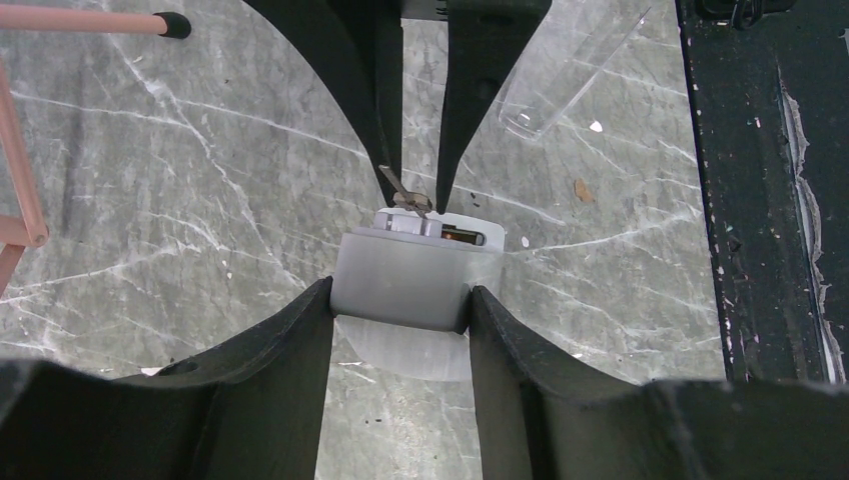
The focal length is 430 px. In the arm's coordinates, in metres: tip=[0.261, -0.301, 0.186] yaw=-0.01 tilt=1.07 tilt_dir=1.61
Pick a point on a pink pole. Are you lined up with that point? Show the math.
Pink pole: pixel (54, 20)
Going straight down, the gripper lands at: (405, 293)
Error right in the image ≈ -0.232 m
Error up in the image ≈ 0.171 m
Image right, in the arm's axes = (cos(yaw), sin(yaw)) = (cos(-0.01), sin(-0.01)) = (1.000, -0.010)
Image up, in the arm's axes = (-sin(yaw), cos(yaw)) = (0.010, 1.000)
Move = error right × image right + error up × image up = -0.232 × (1.000, -0.010) + 0.171 × (0.010, 1.000) = (-0.230, 0.173) m
Target = tip + move = (0.261, -0.301) + (-0.230, 0.173) = (0.031, -0.128) m
Distance to move = √((-0.230)² + 0.173²) = 0.288 m
Lined up (within 0.02 m)? 0.288 ≥ 0.02, so no
